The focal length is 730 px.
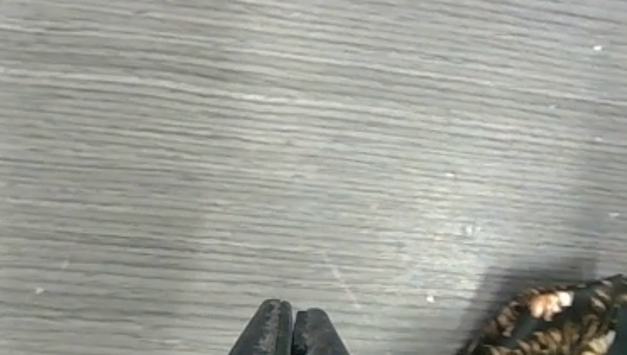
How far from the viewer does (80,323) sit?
19.0cm

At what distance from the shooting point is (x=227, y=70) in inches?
7.57

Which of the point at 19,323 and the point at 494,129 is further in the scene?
the point at 494,129

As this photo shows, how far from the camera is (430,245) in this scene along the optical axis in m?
0.21

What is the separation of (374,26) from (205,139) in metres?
0.05

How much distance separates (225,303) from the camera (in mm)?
197

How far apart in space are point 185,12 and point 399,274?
0.300 feet

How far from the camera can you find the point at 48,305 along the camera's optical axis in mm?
188

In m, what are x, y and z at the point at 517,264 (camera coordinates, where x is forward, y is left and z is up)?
(0.213, -0.060, -0.026)

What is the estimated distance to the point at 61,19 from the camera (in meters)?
0.18

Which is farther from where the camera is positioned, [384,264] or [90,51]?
[384,264]

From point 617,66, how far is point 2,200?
17.3cm

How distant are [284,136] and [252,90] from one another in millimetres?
15

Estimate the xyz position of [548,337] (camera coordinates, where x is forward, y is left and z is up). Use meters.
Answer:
(0.202, -0.065, -0.045)

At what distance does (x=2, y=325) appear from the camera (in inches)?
7.33

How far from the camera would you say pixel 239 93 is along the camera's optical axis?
193 mm

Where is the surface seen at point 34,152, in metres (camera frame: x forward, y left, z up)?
(0.184, 0.071, 0.006)

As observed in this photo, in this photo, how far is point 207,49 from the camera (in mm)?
191

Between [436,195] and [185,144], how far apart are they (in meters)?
0.07
